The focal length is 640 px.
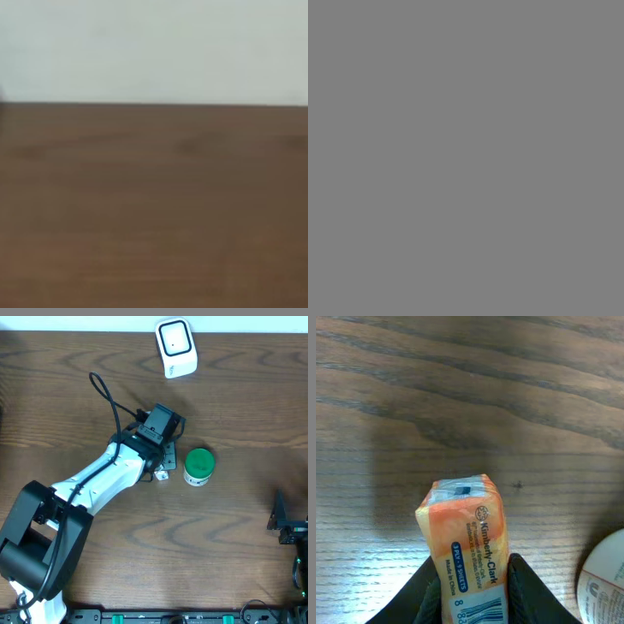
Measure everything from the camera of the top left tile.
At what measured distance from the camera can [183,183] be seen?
0.483 m

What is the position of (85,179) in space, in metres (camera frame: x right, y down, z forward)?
(-0.051, 0.020, 0.489)

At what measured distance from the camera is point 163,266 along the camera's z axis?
392 millimetres

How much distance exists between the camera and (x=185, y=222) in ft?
1.420

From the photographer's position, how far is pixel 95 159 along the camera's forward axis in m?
0.519

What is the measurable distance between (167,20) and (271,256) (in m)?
0.270

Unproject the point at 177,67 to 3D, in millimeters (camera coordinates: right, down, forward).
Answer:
(23, -80, 605)

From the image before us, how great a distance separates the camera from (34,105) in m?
0.622

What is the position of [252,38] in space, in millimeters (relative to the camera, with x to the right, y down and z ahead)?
(91, -105, 587)

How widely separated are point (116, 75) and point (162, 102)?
50 mm

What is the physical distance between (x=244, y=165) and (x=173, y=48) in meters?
0.151

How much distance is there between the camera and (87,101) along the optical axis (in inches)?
24.64

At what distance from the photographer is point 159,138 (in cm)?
55.1

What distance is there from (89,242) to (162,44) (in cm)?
24.4

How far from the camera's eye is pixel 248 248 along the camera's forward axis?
15.93 inches

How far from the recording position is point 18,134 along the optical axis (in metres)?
0.563
